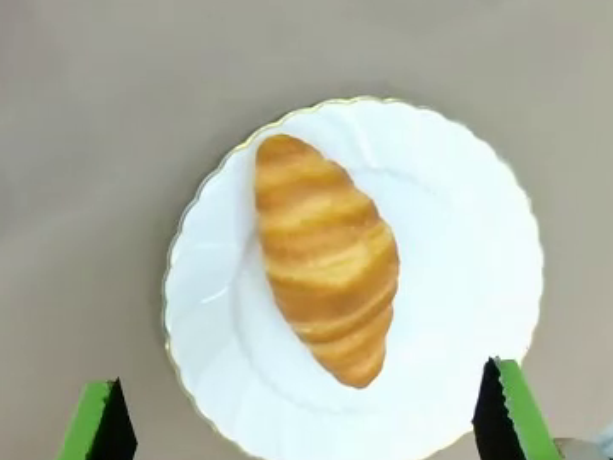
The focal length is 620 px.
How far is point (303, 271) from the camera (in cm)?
29.5
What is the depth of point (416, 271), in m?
0.348
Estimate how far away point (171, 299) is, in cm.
32.5
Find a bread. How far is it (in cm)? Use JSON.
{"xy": [327, 259], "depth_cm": 29.4}
